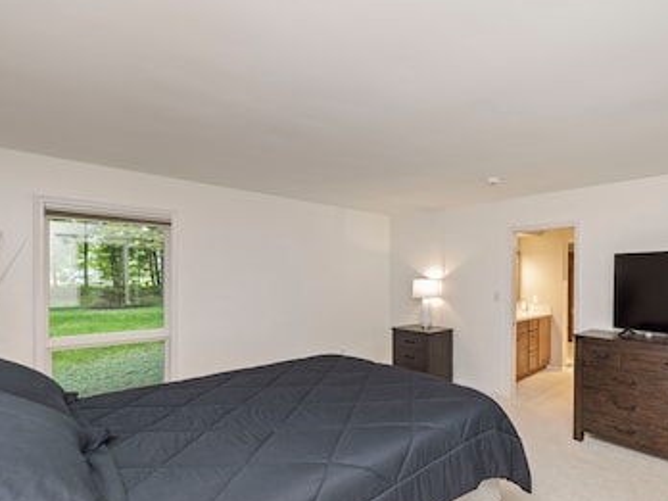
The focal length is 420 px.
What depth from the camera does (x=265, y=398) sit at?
83.7 inches

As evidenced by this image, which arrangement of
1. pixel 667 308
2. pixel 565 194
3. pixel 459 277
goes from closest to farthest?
pixel 667 308 < pixel 565 194 < pixel 459 277

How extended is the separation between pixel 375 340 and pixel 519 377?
6.31 feet

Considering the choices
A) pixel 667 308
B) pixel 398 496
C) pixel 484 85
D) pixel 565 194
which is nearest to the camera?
pixel 398 496

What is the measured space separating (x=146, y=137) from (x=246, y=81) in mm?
1214

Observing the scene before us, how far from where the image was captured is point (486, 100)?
1976 millimetres

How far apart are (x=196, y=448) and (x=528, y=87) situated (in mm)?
1971

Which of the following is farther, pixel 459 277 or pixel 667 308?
pixel 459 277

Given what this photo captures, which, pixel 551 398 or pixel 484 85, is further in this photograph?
pixel 551 398

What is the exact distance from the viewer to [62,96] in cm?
254

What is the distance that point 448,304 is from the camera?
484cm

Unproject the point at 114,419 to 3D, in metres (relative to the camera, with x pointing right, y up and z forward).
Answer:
(-0.85, -0.72, 1.98)

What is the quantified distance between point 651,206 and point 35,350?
4.87 meters

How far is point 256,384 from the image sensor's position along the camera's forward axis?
2376 millimetres

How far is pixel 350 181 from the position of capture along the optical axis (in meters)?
3.82

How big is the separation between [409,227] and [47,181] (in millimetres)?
3370

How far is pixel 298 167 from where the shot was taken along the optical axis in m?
3.52

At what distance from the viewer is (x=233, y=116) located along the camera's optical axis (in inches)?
100

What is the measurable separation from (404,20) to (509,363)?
3692 mm

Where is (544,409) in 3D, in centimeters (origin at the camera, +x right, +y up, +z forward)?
(210, -159, 365)

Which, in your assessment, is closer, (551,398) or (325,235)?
(551,398)

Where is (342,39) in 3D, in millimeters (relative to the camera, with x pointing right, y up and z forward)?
(71, 759, 1654)

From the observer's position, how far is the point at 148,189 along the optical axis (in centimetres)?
414
